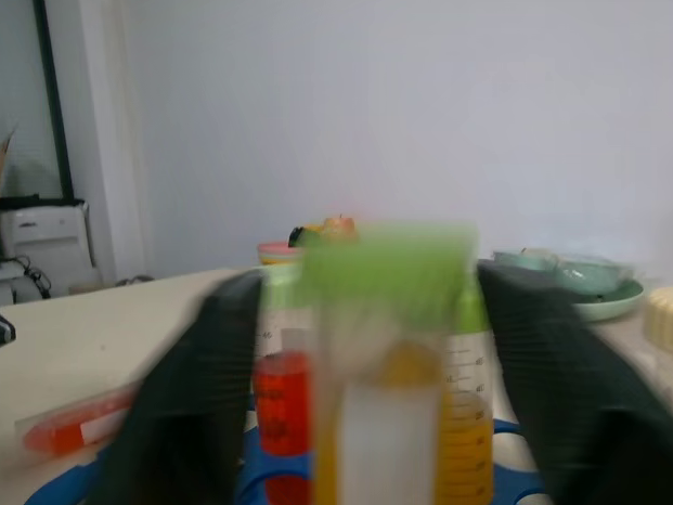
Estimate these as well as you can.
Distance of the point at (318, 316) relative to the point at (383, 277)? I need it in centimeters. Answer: Approximately 1.7 cm
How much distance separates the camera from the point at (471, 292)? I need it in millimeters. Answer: Approximately 100 mm
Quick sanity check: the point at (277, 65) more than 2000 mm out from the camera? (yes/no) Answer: No
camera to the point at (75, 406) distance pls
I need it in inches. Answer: Approximately 10.5 in
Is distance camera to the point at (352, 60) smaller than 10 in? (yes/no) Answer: No
